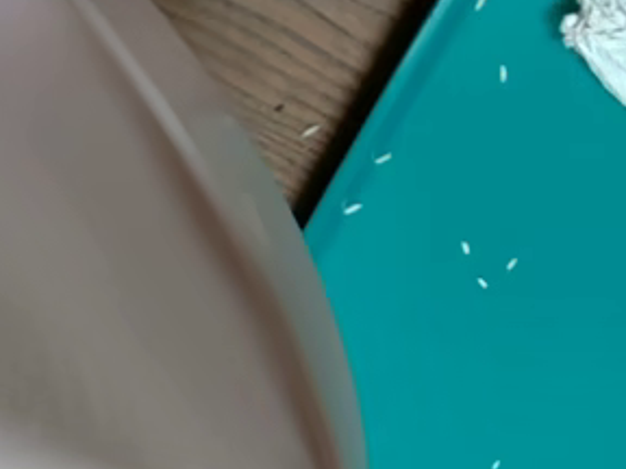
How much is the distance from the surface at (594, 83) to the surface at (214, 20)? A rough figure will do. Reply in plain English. Roughly 132 mm in a straight line.
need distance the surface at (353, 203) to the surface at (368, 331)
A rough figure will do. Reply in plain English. Roughly 61 mm in a straight line.
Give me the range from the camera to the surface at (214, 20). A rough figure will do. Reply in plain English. 218 mm.
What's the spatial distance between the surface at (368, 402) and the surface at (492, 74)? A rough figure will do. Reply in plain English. About 151 mm.
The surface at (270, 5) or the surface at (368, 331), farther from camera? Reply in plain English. The surface at (368, 331), it's more distant.
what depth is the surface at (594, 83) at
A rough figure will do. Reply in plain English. Estimated at 246 mm.
